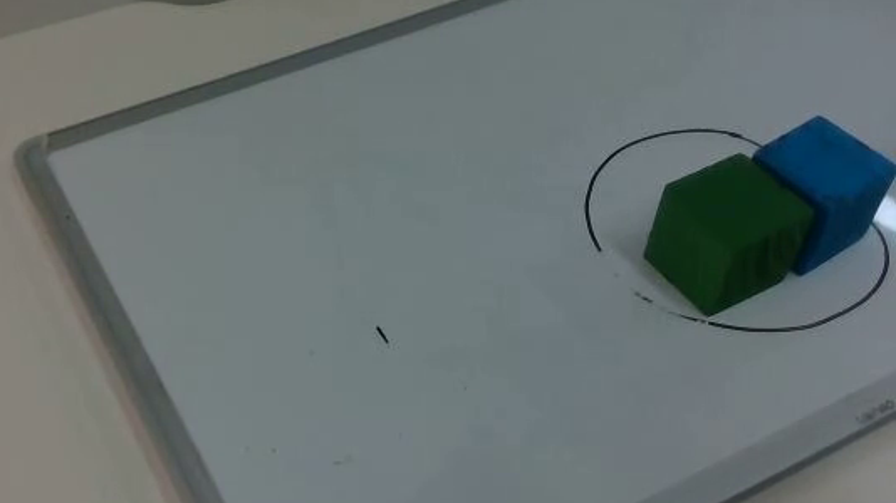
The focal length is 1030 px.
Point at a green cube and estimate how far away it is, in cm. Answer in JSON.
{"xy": [730, 230], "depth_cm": 47.7}
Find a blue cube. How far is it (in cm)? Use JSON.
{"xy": [841, 178], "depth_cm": 49.4}
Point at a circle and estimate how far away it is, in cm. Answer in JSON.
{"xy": [804, 304], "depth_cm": 51.2}
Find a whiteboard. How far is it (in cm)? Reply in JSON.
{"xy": [420, 384], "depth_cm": 48.7}
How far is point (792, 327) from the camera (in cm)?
50.3
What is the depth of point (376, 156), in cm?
59.9
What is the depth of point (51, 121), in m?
0.637
